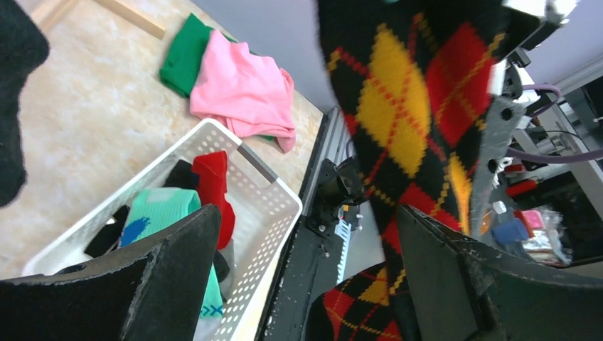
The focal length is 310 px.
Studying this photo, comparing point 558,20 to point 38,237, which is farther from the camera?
point 38,237

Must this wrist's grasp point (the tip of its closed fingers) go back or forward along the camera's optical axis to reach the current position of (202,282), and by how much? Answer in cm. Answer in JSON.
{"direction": "back", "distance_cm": 2.6}

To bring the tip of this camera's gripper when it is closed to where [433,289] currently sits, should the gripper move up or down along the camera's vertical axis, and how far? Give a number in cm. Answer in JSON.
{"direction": "down", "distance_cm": 2.1}

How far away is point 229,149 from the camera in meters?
0.489

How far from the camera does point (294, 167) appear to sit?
66.3 centimetres

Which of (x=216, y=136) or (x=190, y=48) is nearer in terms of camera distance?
(x=216, y=136)

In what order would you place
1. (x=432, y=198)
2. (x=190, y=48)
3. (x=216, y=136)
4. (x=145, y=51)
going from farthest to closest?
(x=190, y=48) > (x=145, y=51) > (x=216, y=136) > (x=432, y=198)

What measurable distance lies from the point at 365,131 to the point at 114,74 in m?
0.508

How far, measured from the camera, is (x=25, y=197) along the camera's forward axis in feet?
1.147

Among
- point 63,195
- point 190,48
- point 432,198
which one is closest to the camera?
point 432,198

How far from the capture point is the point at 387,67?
12.0cm

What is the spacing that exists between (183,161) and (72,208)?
0.520 feet

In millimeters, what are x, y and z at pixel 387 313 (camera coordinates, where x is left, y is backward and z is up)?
(-45, -168, -79)

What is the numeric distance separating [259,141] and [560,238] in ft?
14.494

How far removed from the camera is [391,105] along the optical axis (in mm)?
125

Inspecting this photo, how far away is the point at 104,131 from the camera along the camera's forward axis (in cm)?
43.9

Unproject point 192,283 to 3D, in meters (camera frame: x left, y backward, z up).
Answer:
(0.042, -0.113, -0.042)

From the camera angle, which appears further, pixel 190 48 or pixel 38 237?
pixel 190 48

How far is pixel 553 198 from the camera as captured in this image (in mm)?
3955

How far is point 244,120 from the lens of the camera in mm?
585

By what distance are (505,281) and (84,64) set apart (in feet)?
1.915

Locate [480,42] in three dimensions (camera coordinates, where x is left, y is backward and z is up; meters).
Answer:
(-0.067, -0.118, 0.049)

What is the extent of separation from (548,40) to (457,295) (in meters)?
0.818

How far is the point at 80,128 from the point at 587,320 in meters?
0.522

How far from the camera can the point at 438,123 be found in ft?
0.455

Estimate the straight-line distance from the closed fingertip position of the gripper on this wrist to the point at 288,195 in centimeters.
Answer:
35.6

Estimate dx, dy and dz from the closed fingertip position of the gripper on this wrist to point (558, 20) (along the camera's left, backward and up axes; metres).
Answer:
(-0.142, -0.021, 0.104)
